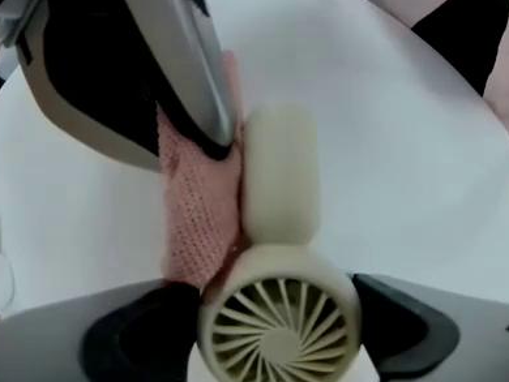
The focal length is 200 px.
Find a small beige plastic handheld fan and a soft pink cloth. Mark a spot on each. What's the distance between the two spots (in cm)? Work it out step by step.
Small beige plastic handheld fan: pixel (279, 333), depth ≈ 5.6 cm
Soft pink cloth: pixel (201, 187), depth ≈ 6.8 cm
Difference in the image plane ≈ 5.6 cm
Depth difference = 6.8 - 5.6 = 1.2 cm
Straight-line distance = √(difference in the image plane² + depth difference²) = √(5.6² + 1.2²) = 5.7 cm
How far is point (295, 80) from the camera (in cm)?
13.8
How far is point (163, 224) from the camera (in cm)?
11.3
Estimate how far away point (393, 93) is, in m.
0.14
